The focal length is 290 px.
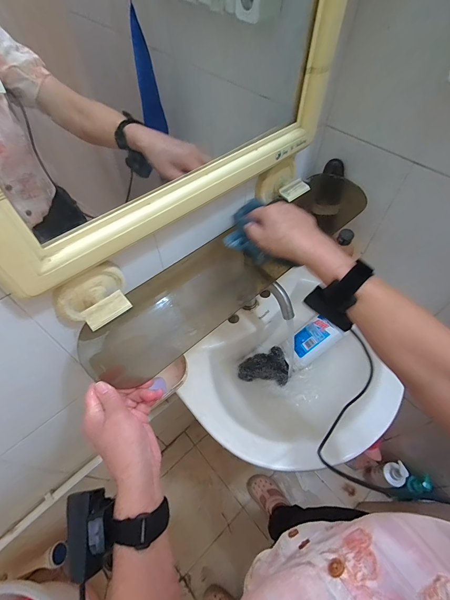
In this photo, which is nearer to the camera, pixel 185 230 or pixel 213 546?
pixel 185 230

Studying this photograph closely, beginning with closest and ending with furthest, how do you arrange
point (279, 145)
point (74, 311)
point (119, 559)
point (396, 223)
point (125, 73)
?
point (119, 559) < point (74, 311) < point (279, 145) < point (396, 223) < point (125, 73)

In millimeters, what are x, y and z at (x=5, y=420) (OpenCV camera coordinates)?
(-370, 203, 493)

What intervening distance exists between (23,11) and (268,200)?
804 millimetres

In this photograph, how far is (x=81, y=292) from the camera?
39.7 centimetres

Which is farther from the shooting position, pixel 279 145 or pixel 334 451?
pixel 334 451

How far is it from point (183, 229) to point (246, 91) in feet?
1.259

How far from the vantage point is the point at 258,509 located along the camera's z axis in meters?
1.182

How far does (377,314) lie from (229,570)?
1.245m

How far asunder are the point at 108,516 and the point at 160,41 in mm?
1094

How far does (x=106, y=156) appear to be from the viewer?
3.173 ft

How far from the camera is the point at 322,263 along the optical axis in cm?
34.9

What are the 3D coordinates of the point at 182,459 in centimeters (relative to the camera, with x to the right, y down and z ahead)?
(-18.1, 67.5, 123.6)

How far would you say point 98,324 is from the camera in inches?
15.28

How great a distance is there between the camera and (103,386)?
34.7cm

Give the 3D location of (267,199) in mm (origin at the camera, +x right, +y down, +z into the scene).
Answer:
(82, -196, 569)

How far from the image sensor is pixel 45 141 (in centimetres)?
110.2

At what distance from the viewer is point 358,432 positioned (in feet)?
1.771

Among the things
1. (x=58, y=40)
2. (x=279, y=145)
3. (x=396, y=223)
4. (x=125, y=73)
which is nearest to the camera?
(x=279, y=145)

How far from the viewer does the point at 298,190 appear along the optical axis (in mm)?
548

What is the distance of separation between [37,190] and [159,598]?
2.431ft

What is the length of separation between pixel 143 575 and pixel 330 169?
2.210 feet

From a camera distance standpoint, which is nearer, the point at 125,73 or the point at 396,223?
the point at 396,223
